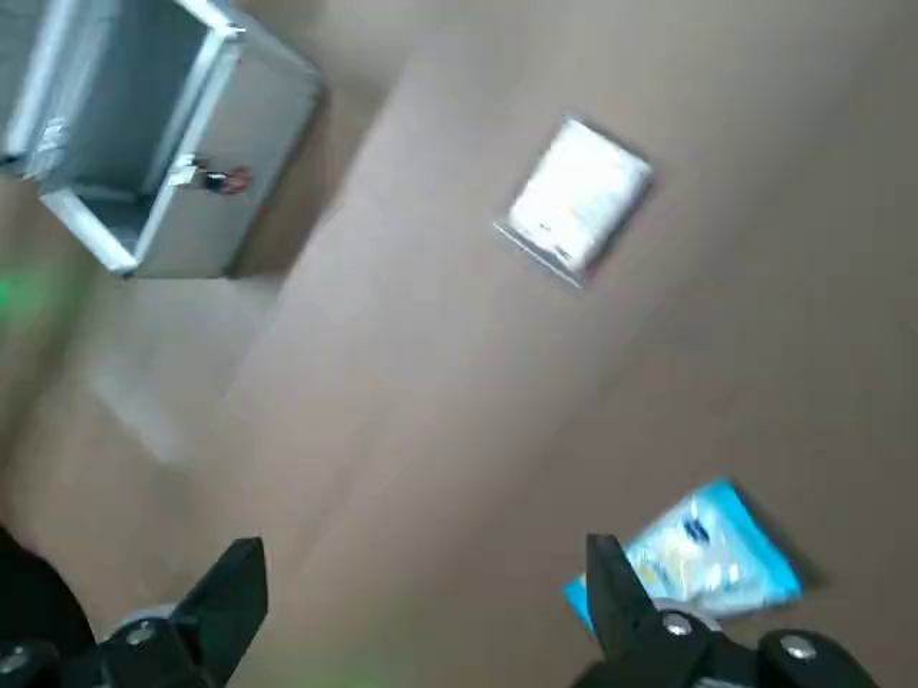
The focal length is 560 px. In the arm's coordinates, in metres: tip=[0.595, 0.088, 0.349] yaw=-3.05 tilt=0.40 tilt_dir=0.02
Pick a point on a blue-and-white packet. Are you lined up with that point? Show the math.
Blue-and-white packet: pixel (690, 558)
Going straight down, the gripper lands at: (611, 377)
Offset right in the image: about 0.068 m
Offset up in the image: about -0.146 m
Image right, in the arm's axes = (cos(yaw), sin(yaw)) = (cos(-3.05), sin(-3.05)) = (-0.996, -0.091)
Image up, in the arm's axes = (-sin(yaw), cos(yaw)) = (0.091, -0.996)
Move = offset right * image right + offset up * image up = 0.068 * (-0.996, -0.091) + (-0.146) * (0.091, -0.996) = (-0.081, 0.139) m
Goal = tip + move = (0.595, 0.088) + (-0.081, 0.139) = (0.514, 0.227) m
Length of the move = sqrt((-0.081)^2 + 0.139^2) = 0.161 m
Lined up (within 0.02 m)? 0.161 >= 0.02, so no
